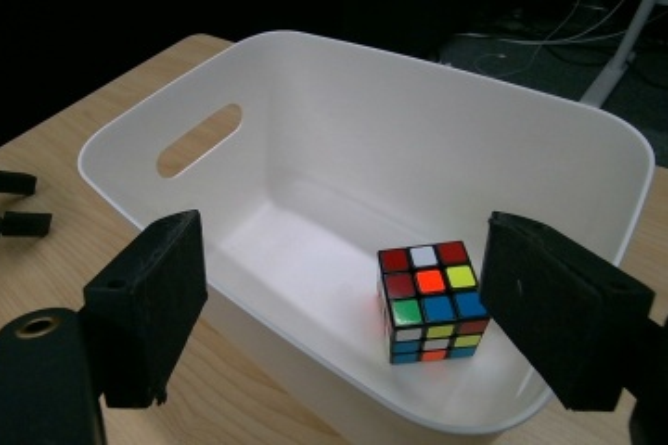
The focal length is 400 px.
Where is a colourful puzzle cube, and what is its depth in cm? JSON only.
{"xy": [436, 317], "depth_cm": 23.0}
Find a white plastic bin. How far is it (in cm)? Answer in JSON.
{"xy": [385, 145], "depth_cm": 30.8}
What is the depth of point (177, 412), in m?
0.275
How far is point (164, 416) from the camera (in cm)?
27.4
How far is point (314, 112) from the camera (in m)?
0.332
